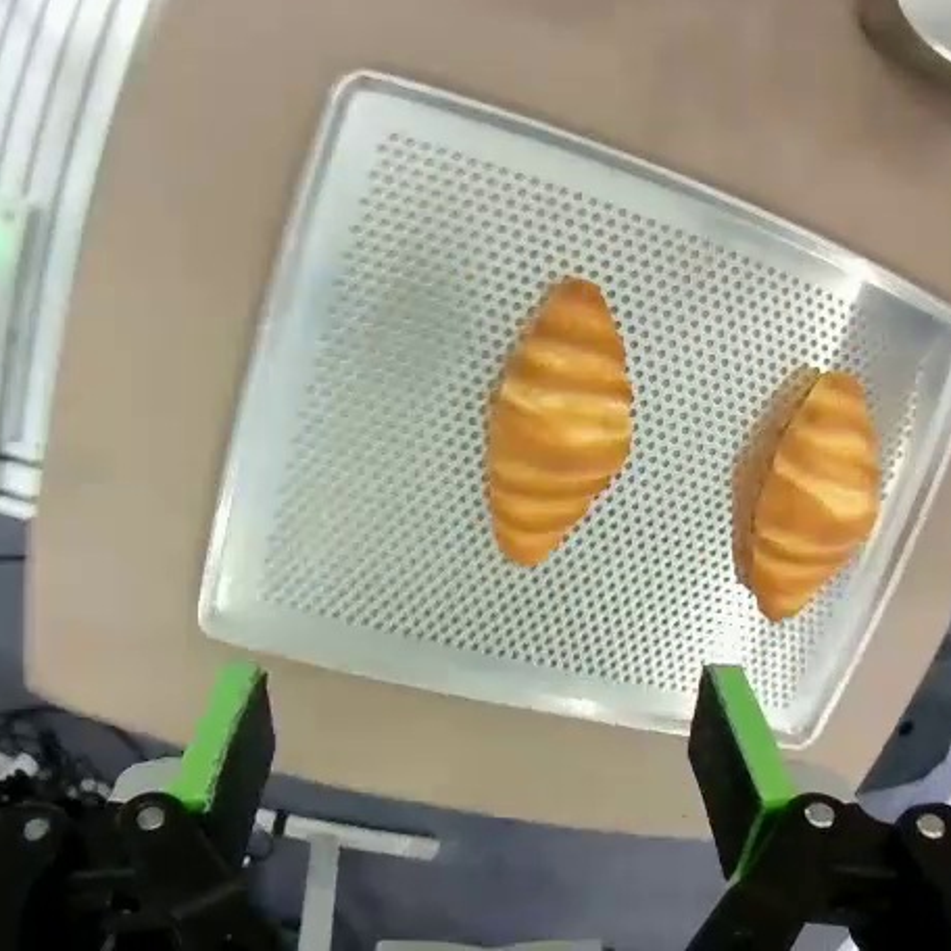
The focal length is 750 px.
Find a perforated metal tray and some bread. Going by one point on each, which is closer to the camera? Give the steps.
Perforated metal tray: at (353, 559), depth: about 40.4 cm
Bread: at (557, 430), depth: about 34.6 cm
Depths: 34.6 < 40.4
Closer to the camera: bread
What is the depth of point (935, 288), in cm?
39.2
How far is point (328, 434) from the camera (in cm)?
38.4
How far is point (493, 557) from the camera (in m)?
0.412
